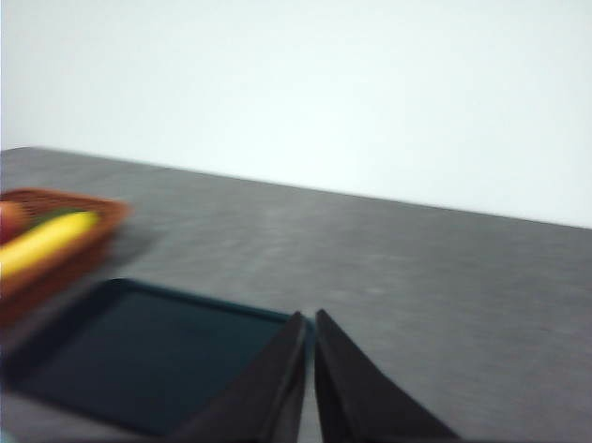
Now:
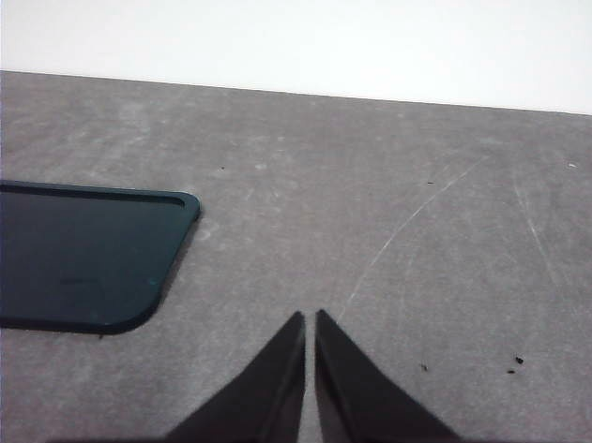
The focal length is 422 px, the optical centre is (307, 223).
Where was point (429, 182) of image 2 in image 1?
[545, 330]
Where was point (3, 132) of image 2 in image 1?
[173, 235]
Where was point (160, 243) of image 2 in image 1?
hidden
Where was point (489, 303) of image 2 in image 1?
out of view
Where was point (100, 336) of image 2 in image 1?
out of view
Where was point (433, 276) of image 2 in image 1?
out of view
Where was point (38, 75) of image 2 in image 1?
[201, 175]
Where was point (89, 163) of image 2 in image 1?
[235, 274]
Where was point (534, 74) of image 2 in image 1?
out of view
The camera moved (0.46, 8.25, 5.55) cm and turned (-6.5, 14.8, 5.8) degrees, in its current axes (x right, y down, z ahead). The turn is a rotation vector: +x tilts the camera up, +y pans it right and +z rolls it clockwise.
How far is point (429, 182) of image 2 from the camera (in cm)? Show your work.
Same point in image 1: (545, 330)
Lens distortion: small
With the camera's turn undone = (545, 330) rotated by (6.5, -14.8, -5.8) degrees = (420, 256)
Parallax in y = 256 - 182 = 74 px
Pixels from centre = 256 - 223 = 33 px
Depth = (focal length · move down - pixels from centre · move ahead) / parallax = (422 · 8.25 - 33 · 5.55) / 74 = (3481.5 - 183.15) / 74 = 3298.35 / 74 = 44.6 cm
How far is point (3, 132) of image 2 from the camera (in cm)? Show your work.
Same point in image 1: (173, 235)
Lens distortion: small
With the camera's turn undone = (173, 235) rotated by (6.5, -14.8, -5.8) degrees = (38, 207)
Parallax in y = 207 - 132 = 75 px
Pixels from centre = 207 - 223 = -16 px
Depth = (focal length · move down - pixels from centre · move ahead) / parallax = (422 · 8.25 - (-16) · 5.55) / 75 = (3481.5 - (-88.8)) / 75 = 3570.3 / 75 = 47.6 cm
